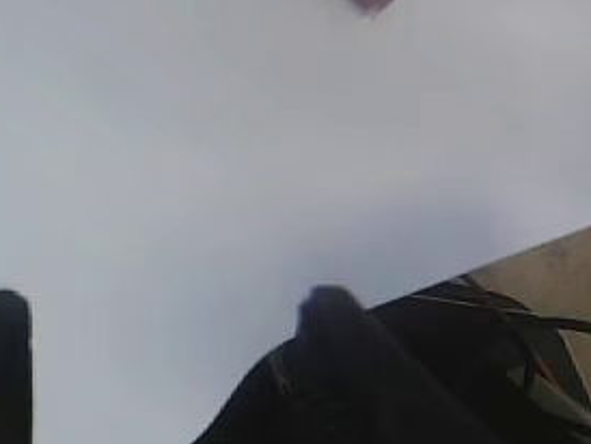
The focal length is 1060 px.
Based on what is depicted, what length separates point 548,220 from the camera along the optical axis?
17.74 inches

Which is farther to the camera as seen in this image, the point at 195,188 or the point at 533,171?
the point at 533,171

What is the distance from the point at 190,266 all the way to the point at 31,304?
0.062 metres

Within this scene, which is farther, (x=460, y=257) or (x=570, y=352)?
(x=570, y=352)

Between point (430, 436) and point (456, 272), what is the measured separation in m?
0.351

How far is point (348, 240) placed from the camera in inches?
16.80

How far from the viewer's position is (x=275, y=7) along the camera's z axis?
42.3 cm

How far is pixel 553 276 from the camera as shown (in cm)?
126.2

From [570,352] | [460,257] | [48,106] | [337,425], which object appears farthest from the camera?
[570,352]

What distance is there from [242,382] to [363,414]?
1.059 ft

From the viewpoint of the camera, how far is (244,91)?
418 mm

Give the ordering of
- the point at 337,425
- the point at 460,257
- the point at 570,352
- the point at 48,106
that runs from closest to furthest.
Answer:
1. the point at 337,425
2. the point at 48,106
3. the point at 460,257
4. the point at 570,352

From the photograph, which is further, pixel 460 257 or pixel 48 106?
pixel 460 257

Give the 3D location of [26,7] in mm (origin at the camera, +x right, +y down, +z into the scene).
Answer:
(-103, -82, 396)

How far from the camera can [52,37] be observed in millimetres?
399

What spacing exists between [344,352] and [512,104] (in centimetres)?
35.8

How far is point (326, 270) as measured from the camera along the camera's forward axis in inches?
16.70

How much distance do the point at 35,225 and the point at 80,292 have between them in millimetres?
30

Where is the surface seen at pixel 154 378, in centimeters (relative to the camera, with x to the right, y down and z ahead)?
(-5.3, 5.8, 40.4)

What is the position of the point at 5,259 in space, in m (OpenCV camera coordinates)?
(-0.108, 0.015, 0.391)

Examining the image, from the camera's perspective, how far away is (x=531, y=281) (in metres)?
1.256

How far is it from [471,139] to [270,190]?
3.38 inches

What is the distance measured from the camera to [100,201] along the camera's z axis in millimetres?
401
